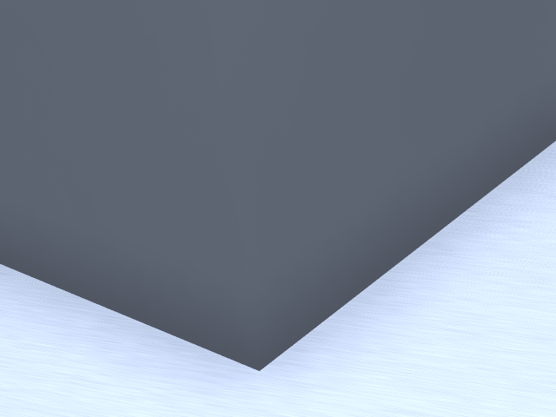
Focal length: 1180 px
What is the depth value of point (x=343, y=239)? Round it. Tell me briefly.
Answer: Roughly 0.45 meters from the viewpoint.
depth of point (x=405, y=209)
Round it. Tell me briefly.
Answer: Close to 0.48 meters.
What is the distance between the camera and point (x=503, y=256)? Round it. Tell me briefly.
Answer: Looks like 0.48 meters.
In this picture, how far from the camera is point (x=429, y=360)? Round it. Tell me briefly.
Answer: Approximately 0.43 meters.
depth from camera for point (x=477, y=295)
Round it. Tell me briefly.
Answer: Close to 0.46 meters.
